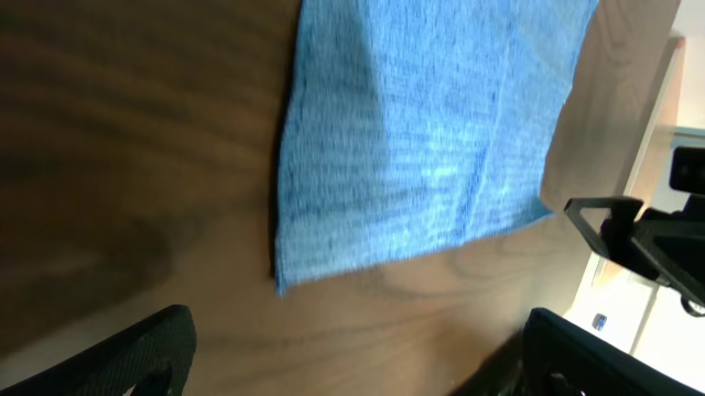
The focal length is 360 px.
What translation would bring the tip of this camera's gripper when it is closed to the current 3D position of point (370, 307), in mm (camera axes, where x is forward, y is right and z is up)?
(102, 9, -26)

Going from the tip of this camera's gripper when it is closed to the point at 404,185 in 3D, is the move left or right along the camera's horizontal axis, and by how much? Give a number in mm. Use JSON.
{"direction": "right", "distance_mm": 26}

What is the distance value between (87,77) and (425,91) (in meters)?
0.133

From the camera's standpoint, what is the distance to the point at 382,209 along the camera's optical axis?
173mm

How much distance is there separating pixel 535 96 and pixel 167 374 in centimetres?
29.4

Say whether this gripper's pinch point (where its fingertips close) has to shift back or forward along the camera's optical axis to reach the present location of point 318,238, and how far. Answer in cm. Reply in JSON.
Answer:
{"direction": "forward", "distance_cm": 4.9}

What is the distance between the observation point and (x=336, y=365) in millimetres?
188

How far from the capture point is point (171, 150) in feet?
0.315

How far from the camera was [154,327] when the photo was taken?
0.257ft

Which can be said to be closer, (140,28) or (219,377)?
(140,28)

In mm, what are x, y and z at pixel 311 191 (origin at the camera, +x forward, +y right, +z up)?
(135, -17, 2)

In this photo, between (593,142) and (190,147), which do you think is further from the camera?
(593,142)

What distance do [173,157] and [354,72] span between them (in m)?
0.072

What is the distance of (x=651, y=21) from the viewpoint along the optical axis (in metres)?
0.593

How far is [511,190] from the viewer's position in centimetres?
29.3

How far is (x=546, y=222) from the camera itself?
0.448 meters

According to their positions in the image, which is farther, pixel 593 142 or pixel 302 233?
pixel 593 142

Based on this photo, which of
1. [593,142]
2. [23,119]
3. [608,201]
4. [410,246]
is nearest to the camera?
[23,119]

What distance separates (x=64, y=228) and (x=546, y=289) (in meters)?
0.645

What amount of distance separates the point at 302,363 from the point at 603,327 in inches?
152.12

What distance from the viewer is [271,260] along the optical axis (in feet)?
0.441

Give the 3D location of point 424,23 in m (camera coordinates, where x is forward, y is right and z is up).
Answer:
(0.156, 0.030, 0.076)

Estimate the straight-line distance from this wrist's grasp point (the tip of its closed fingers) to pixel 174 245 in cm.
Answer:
5.7

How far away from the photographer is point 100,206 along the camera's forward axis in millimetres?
88

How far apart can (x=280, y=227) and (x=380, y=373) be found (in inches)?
5.92

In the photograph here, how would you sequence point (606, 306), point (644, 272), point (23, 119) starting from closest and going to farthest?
point (23, 119), point (644, 272), point (606, 306)

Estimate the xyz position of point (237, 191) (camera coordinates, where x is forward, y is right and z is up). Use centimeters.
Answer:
(11.5, -3.8, 0.2)
